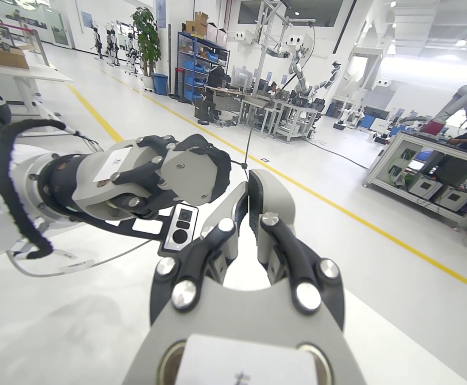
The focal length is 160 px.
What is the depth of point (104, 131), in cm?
220.1
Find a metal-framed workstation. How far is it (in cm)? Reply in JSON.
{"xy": [436, 187], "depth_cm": 220.2}
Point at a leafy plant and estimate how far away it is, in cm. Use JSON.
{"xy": [145, 24], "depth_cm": 404.4}
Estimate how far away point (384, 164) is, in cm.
253.2
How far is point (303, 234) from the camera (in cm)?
149.7
